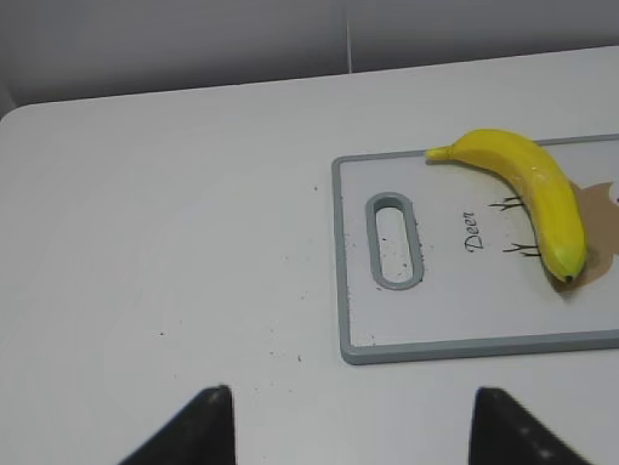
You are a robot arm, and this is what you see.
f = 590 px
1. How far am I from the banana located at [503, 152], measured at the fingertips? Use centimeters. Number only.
42.5
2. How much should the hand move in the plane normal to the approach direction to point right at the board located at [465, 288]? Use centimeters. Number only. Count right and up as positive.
8.8, -9.3
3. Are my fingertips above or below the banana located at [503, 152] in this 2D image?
below
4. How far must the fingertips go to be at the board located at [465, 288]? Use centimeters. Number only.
33.6
